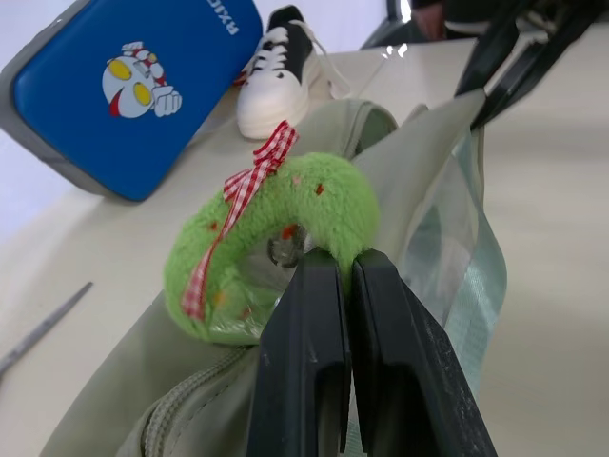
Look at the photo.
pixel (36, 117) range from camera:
38 cm
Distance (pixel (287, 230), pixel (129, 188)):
41 cm
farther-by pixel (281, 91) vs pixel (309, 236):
40 cm
